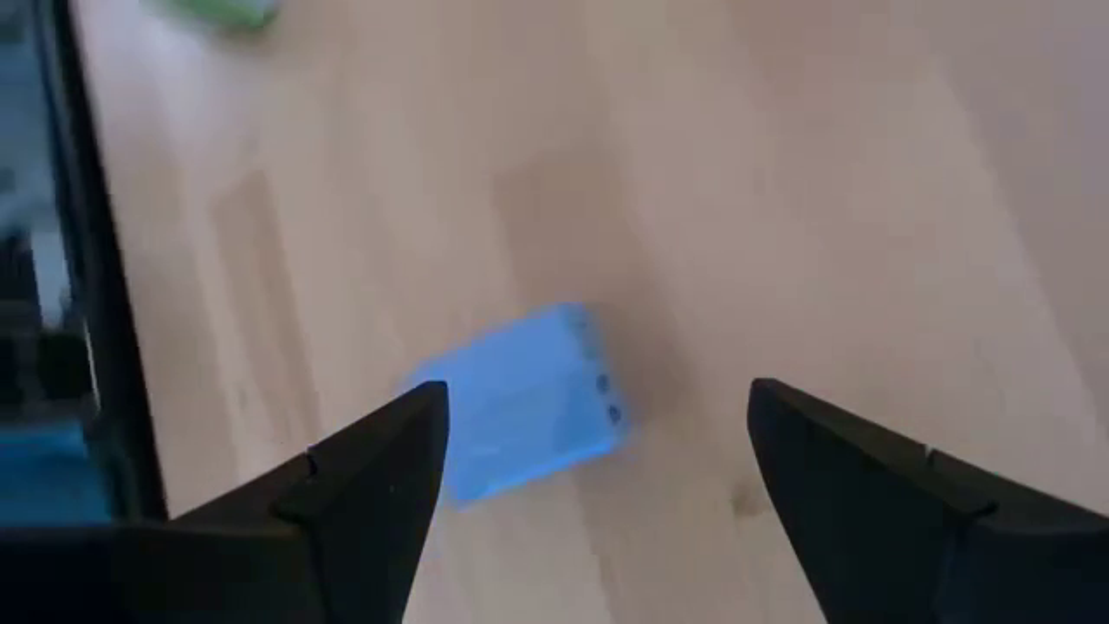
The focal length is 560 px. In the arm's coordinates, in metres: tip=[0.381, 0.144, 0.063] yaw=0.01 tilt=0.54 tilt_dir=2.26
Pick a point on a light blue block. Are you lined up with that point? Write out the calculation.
Light blue block: at (538, 401)
Going straight down, the gripper lands at: (668, 379)
Gap right in the image ≈ -0.033 m
Gap up in the image ≈ -0.006 m
Image right, in the arm's axes = (cos(yaw), sin(yaw)) = (cos(0.01), sin(0.01)) = (1.000, 0.010)
Image up, in the arm's axes = (-sin(yaw), cos(yaw)) = (-0.010, 1.000)
Move = gap right × image right + gap up × image up = -0.033 × (1.000, 0.010) + (-0.006) × (-0.010, 1.000) = (-0.033, -0.006) m
Goal = tip + move = (0.381, 0.144) + (-0.033, -0.006) = (0.348, 0.138) m
Distance to move = √((-0.033)² + (-0.006)²) = 0.034 m
Lined up (within 0.02 m)? 0.034 ≥ 0.02, so no
